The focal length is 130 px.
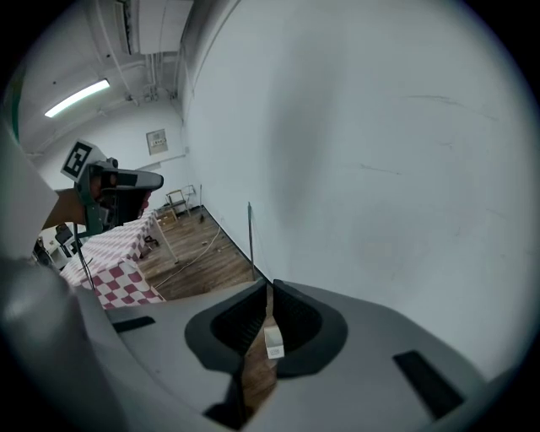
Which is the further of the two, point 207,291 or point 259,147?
point 207,291

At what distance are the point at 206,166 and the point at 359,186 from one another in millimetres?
1696

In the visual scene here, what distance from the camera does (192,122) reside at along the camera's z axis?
1.46 metres

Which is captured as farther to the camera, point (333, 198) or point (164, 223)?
point (164, 223)

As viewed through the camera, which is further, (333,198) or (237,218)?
(237,218)

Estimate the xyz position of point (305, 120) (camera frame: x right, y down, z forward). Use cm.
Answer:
(10.7, -30.0, 32.2)

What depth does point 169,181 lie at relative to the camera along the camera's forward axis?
2.52 meters

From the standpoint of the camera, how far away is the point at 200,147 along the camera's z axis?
1449 mm

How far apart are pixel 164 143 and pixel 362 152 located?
3.62 meters

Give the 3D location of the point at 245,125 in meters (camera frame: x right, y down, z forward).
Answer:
(-0.119, -0.476, 0.556)

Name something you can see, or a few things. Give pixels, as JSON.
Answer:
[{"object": "handle", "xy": [273, 342]}]

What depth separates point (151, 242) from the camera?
6.008 feet

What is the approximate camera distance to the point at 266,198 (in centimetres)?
65.5

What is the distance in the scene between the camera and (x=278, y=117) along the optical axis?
15.39 inches

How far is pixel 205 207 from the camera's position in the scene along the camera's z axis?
2.97 metres

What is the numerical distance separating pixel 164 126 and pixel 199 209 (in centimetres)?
220.7

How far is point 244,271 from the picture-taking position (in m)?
1.27

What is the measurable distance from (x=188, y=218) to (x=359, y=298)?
316.1 cm
